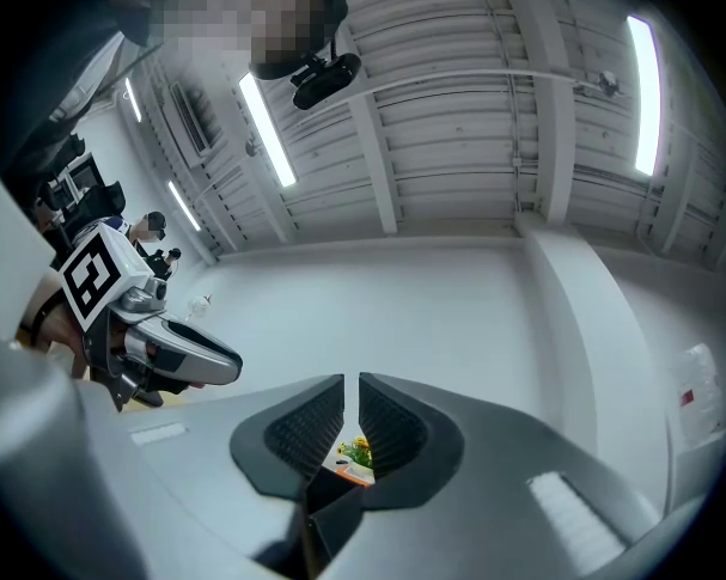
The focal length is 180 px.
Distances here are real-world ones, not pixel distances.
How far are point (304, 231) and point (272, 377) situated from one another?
226.4 cm

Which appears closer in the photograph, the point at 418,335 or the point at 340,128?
the point at 418,335

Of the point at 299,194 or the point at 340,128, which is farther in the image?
the point at 299,194

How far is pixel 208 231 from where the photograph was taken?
3331 millimetres

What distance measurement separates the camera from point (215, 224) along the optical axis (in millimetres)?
3117

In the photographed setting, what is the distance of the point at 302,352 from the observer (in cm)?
137.3

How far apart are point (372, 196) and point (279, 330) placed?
1864 millimetres

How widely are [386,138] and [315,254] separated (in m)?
1.72

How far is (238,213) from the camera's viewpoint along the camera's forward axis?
2871 mm

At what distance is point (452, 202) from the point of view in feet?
6.36

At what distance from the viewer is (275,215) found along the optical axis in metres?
2.38

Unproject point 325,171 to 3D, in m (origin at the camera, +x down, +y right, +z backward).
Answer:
(-1.500, -0.459, -2.004)

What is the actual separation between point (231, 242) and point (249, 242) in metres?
0.37

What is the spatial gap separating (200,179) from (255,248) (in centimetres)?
169.2

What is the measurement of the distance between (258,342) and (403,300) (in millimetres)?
1398

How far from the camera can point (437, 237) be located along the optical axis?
1855 mm

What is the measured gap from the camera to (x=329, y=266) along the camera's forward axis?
214.1 cm

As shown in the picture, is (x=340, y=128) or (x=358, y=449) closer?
(x=358, y=449)

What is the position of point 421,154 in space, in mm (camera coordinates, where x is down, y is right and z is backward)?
(-1503, 667, -1686)

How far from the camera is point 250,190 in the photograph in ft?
8.09

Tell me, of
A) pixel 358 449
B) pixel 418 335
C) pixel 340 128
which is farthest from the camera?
pixel 340 128

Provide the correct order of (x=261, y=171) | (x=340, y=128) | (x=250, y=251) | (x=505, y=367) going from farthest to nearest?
(x=250, y=251), (x=261, y=171), (x=340, y=128), (x=505, y=367)

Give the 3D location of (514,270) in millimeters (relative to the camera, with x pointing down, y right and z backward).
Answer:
(-163, 1334, -1321)
